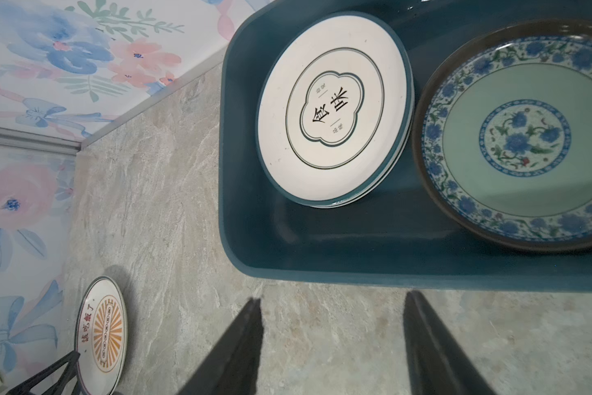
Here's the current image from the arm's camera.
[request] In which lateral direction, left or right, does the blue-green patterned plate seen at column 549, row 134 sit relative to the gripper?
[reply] To reach the blue-green patterned plate seen at column 549, row 134, the hand has to go right.
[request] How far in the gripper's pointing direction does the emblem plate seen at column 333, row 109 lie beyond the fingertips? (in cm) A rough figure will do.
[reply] Only counting the approach direction, the emblem plate seen at column 333, row 109 is forward of the fingertip plane by 21 cm.
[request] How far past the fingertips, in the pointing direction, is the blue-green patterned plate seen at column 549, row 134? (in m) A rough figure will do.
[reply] The blue-green patterned plate seen at column 549, row 134 lies ahead of the gripper tips, along the gripper axis, by 0.12 m.
